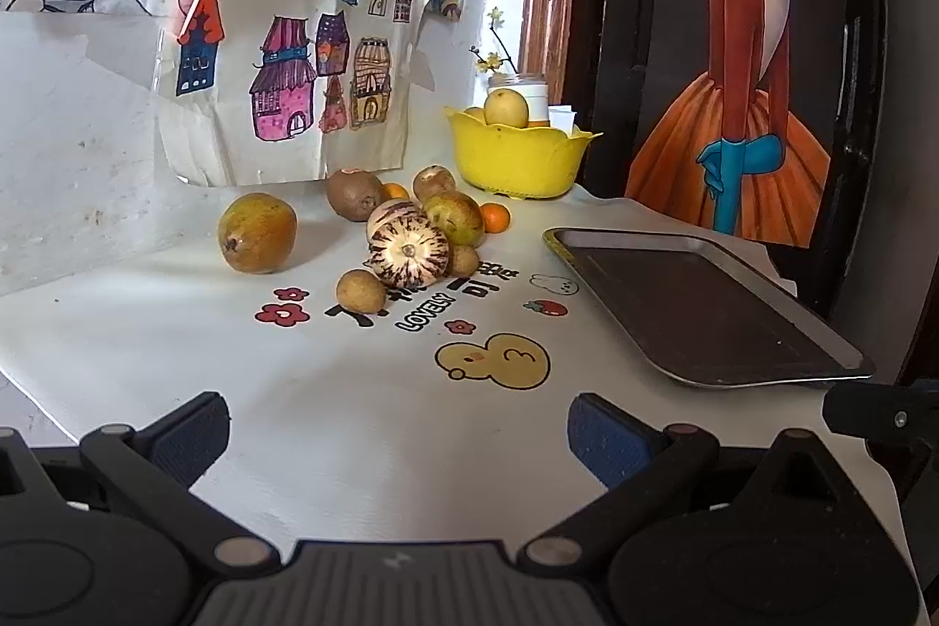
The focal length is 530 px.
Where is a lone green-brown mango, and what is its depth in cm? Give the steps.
Pixel: (258, 233)
Edge pixels: (217, 225), (295, 241)
Size in pixels = sqrt((295 - 217)**2 + (241 - 225)**2) = 80 px
Physical size ~ 5.3 cm
Depth = focal length * physical size / size in pixels = 530 * 5.3 / 80 = 35.1 cm
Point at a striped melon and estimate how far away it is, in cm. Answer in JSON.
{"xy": [410, 254], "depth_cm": 34.3}
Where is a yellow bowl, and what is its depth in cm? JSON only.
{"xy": [520, 159], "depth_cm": 63.4}
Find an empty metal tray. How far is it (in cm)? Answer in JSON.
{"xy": [702, 306], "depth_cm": 37.8}
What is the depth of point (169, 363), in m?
0.24
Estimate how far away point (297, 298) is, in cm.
32.9
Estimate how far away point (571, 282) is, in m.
0.41
